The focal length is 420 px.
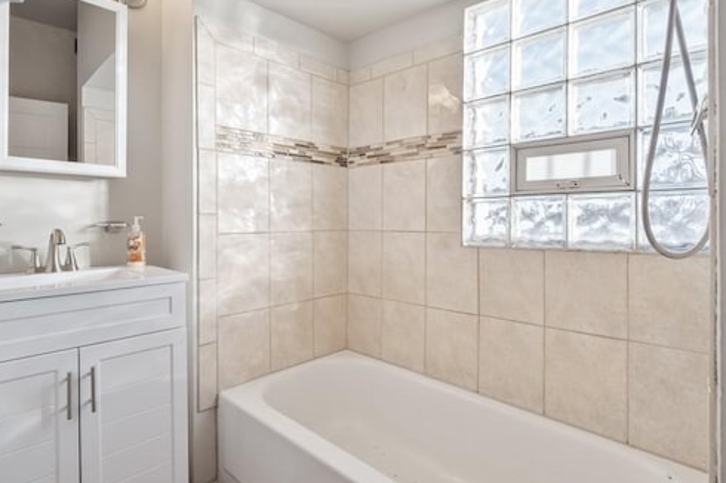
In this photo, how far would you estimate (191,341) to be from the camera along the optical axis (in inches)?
69.1

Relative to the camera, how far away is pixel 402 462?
1858mm

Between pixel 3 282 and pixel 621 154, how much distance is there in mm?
2142

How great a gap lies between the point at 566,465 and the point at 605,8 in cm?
159

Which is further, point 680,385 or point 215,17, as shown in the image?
point 215,17

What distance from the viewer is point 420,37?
1983mm

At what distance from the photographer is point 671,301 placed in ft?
4.43

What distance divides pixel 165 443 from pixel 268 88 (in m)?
1.54

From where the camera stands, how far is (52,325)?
124 centimetres

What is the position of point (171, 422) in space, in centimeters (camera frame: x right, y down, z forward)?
(-69, 65, 151)

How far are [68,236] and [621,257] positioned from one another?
6.77 feet

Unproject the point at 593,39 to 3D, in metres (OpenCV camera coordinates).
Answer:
(0.81, -0.71, 1.47)

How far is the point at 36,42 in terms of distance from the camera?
1532 mm

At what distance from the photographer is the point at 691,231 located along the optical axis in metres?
1.31

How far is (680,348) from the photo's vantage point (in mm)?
1343

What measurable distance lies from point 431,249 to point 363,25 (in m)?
1.19

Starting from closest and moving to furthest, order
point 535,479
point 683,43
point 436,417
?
point 683,43 → point 535,479 → point 436,417

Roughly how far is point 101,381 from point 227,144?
1.03 meters

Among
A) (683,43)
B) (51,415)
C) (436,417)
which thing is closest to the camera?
(683,43)

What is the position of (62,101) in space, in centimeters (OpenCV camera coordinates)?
(-120, -56, 161)

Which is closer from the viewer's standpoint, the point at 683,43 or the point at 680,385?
the point at 683,43

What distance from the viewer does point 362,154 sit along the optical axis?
7.41 feet

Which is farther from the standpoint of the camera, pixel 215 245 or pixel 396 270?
pixel 396 270
